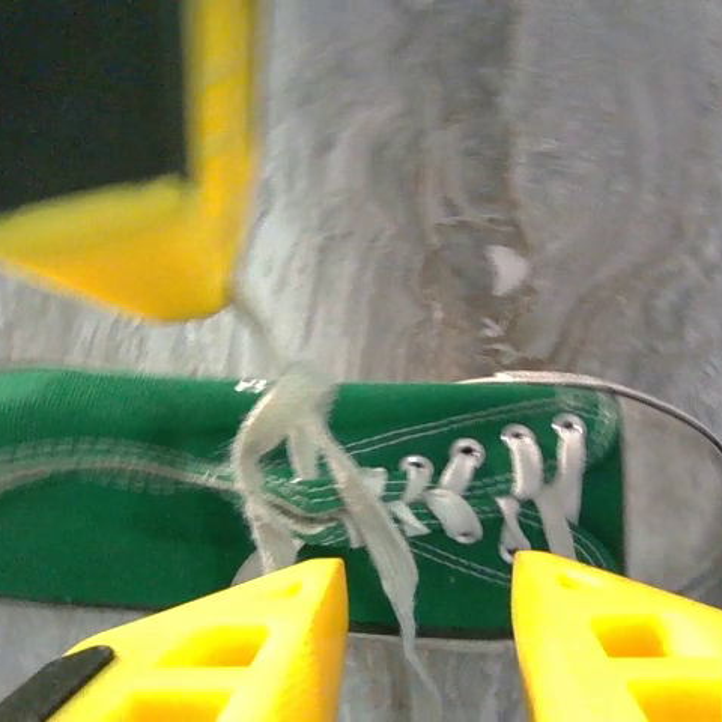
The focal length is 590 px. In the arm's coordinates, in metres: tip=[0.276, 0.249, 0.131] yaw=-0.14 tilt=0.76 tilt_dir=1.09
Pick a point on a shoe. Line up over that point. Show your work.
Shoe: at (100, 489)
Where the gripper would land: (358, 563)
Error right in the image ≈ -0.064 m
Error up in the image ≈ 0.019 m
Image right, in the arm's axes = (cos(yaw), sin(yaw)) = (cos(-0.14), sin(-0.14)) = (0.990, -0.140)
Image up, in the arm's axes = (-sin(yaw), cos(yaw)) = (0.140, 0.990)
Move = error right * image right + error up * image up = -0.064 * (0.990, -0.140) + 0.019 * (0.140, 0.990) = (-0.061, 0.028) m
Goal = tip + move = (0.276, 0.249) + (-0.061, 0.028) = (0.215, 0.277) m
Length of the move = sqrt((-0.061)^2 + 0.028^2) = 0.067 m
Lined up already (within 0.02 m)? 0.067 >= 0.02, so no
